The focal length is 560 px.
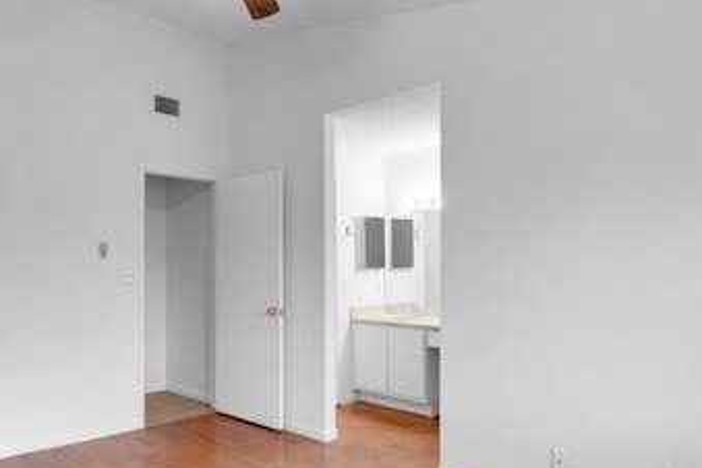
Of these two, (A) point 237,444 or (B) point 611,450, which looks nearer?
(B) point 611,450

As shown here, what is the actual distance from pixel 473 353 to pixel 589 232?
0.89m

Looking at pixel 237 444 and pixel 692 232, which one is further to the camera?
pixel 237 444

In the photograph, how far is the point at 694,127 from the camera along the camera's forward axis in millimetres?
2925

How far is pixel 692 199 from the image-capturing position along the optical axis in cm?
290

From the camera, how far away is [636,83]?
3.06 meters

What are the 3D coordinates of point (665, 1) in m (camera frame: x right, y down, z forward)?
(1.37, -1.04, 3.02)

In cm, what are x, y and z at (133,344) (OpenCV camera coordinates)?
(-167, 85, 399)

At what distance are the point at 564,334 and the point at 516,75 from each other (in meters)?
1.41

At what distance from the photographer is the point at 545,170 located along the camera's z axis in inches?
128

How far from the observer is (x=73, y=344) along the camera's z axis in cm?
360

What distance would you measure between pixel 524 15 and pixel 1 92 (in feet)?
10.3

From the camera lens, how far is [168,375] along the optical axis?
5276 millimetres

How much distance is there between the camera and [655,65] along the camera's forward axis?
302 cm

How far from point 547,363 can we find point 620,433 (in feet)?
1.46

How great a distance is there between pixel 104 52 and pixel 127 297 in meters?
1.81

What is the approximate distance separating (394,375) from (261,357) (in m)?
1.35

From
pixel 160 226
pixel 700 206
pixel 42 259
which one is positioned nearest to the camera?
pixel 700 206

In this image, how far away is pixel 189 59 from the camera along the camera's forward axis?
4516 mm

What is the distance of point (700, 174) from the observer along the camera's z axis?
2899 mm

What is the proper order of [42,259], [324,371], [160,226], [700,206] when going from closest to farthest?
[700,206]
[42,259]
[324,371]
[160,226]

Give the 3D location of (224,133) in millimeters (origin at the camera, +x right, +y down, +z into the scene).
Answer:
(-1126, -862, 4785)

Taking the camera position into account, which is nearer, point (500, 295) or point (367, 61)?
point (500, 295)
